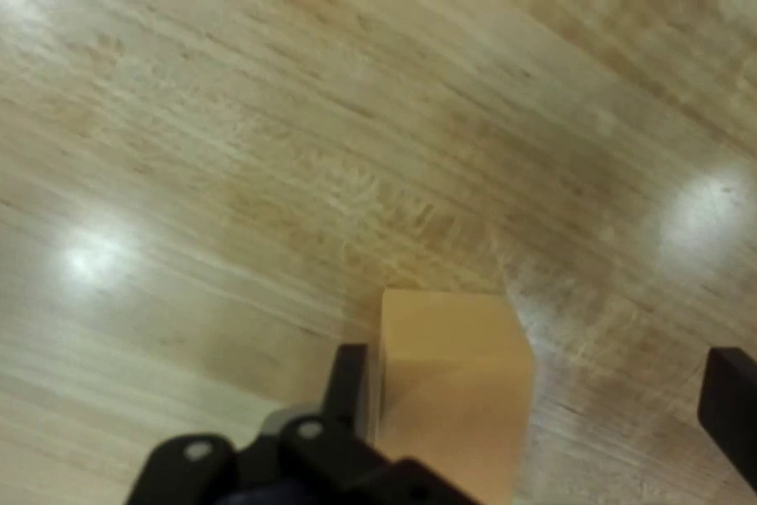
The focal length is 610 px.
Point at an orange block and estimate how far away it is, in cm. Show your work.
Position in the image: (451, 411)
Edges: (378, 391), (529, 408)
Apparent size = sqrt((529 - 378)^2 + (408 - 391)^2) = 152 px
True size ≈ 3.6 cm
Depth = focal length * true size / apparent size = 610 * 3.6 / 152 = 14.4 cm
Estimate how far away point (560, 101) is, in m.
0.161
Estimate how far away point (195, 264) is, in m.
0.167
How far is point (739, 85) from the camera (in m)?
0.165
